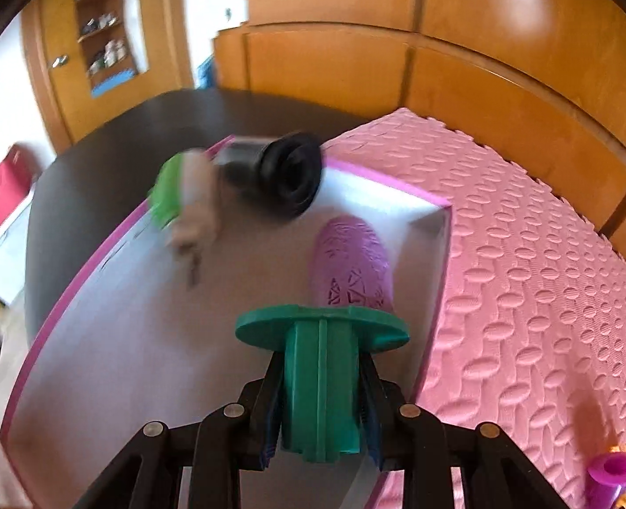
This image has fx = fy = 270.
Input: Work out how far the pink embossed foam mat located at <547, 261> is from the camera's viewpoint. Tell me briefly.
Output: About 17.6 centimeters.
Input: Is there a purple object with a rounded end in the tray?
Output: Yes, there is.
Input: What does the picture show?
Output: Your black gripper is at a green flanged object above a pink-edged white tray holding a few items, with a pink textured mat beside it and wooden panelling behind.
